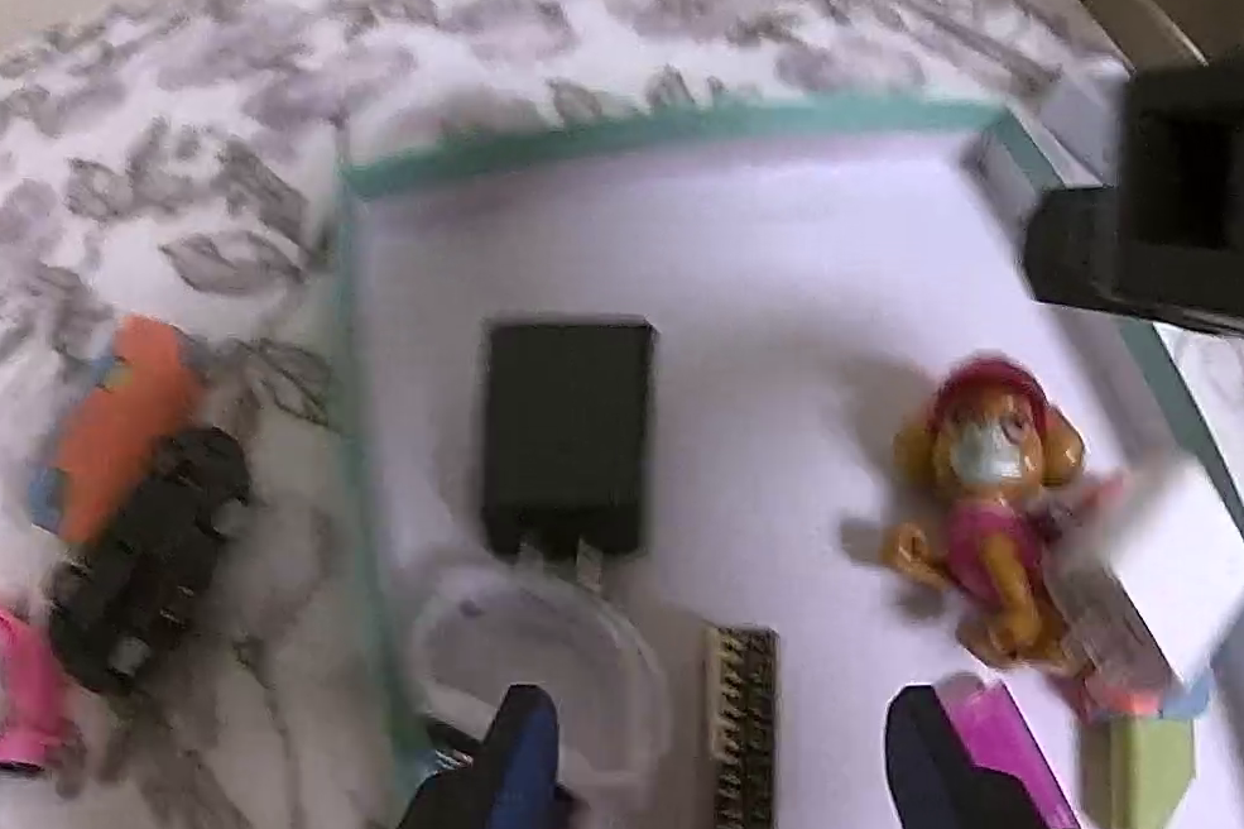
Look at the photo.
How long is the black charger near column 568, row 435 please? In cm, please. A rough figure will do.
Around 6 centimeters.
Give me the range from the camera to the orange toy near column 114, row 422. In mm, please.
Around 168 millimeters.
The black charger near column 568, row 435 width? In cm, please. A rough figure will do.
Around 4 centimeters.
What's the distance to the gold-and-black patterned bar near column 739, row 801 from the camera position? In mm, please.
Around 154 millimeters.
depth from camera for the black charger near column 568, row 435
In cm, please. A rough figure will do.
Around 17 centimeters.
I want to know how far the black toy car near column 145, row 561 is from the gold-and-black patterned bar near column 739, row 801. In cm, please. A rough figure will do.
Around 15 centimeters.
